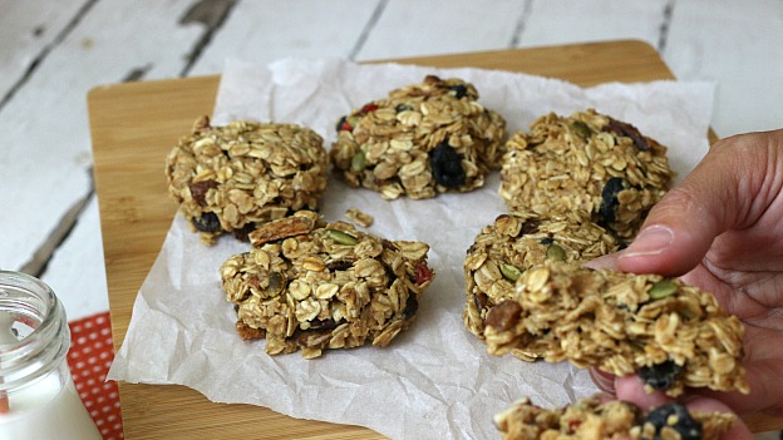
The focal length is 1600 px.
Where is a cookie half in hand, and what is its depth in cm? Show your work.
Position in the image: (623, 326)
Endpoints: (495, 306), (743, 351)
Size in the image = √((743 - 495)² + (351 - 306)²) = 252 px
Actual size ≈ 6.7 cm
Depth = focal length × actual size / size in the image = 1600 × 6.7 / 252 = 42.5 cm
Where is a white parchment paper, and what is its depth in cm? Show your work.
Position in the image: (436, 345)
Endpoints: (124, 380), (712, 84)
Size in the image = √((712 - 124)² + (380 - 84)²) = 658 px
Actual size ≈ 21.0 cm
Depth = focal length × actual size / size in the image = 1600 × 21.0 / 658 = 51.1 cm
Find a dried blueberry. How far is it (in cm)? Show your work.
Position in the image: (671, 428)
Endpoints: (641, 425), (700, 431)
Size in the image = √((700 - 641)² + (431 - 425)²) = 59 px
Actual size ≈ 1.5 cm
Depth = focal length × actual size / size in the image = 1600 × 1.5 / 59 = 40.7 cm
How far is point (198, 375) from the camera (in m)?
0.492
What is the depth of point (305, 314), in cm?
49.1
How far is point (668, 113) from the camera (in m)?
0.619
